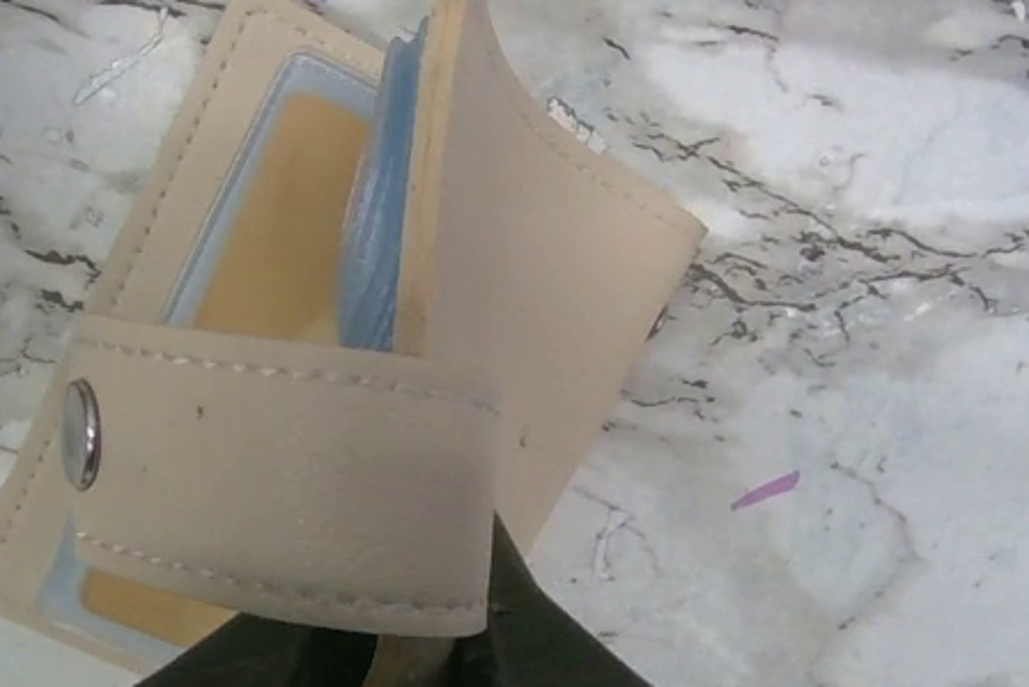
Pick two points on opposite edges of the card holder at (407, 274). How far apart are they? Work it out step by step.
True size ≈ 7.9 cm
Opposite edges: (123, 237), (583, 457)
Apparent size = √((583 − 123)² + (457 − 237)²) = 510 px
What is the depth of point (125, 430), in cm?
9.2
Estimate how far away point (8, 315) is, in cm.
15.8
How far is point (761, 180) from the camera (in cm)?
15.6
